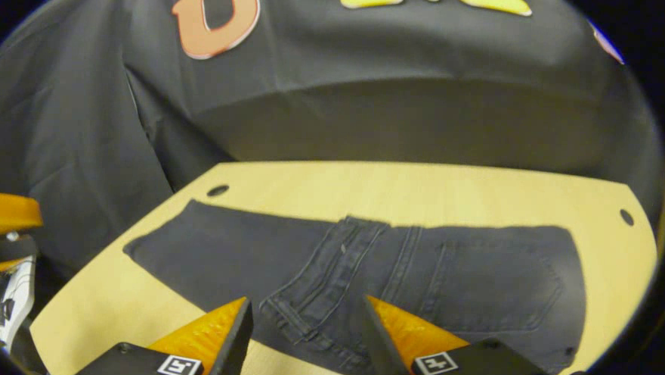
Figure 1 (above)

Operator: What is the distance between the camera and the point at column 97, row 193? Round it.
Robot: About 60 centimetres.
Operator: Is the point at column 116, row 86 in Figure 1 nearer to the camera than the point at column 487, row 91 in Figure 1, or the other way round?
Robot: The point at column 487, row 91 in Figure 1.
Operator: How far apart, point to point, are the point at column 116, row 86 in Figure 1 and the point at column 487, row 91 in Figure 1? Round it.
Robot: About 98 centimetres.
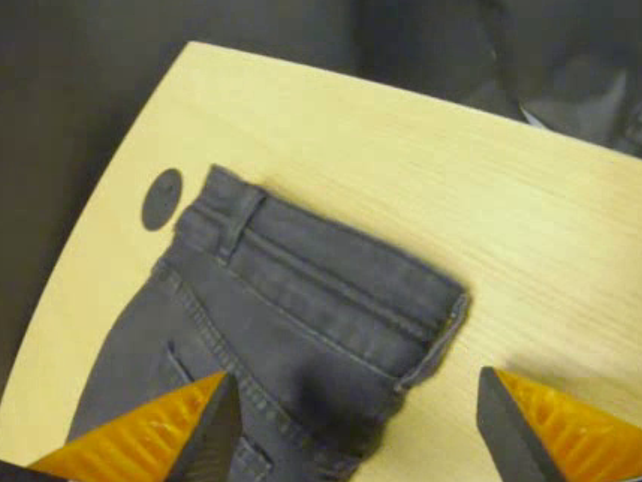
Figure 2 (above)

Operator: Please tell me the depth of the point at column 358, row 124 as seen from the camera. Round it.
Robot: About 26 centimetres.
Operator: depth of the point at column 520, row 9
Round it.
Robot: About 59 centimetres.
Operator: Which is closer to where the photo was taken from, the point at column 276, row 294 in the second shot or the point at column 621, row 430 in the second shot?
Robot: The point at column 621, row 430 in the second shot.
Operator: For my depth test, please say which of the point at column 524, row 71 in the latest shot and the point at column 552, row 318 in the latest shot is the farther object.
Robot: The point at column 524, row 71 in the latest shot.
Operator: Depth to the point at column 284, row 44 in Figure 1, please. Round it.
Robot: About 42 centimetres.
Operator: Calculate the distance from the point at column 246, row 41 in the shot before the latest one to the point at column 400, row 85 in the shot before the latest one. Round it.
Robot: About 35 centimetres.
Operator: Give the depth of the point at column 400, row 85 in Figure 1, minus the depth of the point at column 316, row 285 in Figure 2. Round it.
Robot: 16 centimetres.
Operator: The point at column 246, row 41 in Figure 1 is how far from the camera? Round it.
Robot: About 43 centimetres.
